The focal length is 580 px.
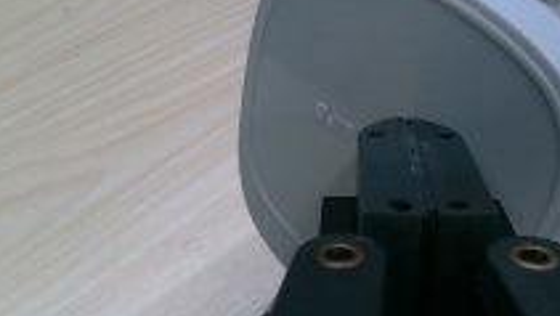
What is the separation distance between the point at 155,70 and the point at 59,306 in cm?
14.3

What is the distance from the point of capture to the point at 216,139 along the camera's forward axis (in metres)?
0.305

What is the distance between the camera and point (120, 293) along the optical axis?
0.824ft

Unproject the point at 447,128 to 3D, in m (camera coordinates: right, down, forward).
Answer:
(0.032, -0.006, 0.106)

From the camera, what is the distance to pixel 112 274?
0.257 metres

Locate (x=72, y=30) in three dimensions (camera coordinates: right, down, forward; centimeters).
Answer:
(-11.8, -7.4, 35.7)

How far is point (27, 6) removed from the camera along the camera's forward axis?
371 mm

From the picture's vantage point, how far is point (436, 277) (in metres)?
0.082

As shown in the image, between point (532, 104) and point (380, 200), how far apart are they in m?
0.032

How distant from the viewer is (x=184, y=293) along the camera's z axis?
0.823 ft

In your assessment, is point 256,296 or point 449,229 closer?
point 449,229

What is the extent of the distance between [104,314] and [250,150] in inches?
5.42

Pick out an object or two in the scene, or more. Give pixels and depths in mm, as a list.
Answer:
- lid [388, 38]: 103 mm

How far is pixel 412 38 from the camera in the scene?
3.94 inches

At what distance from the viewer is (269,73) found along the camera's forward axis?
0.422 feet

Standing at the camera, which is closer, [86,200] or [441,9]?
[441,9]

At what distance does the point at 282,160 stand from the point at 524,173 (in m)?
0.057

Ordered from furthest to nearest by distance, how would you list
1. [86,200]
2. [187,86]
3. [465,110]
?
1. [187,86]
2. [86,200]
3. [465,110]
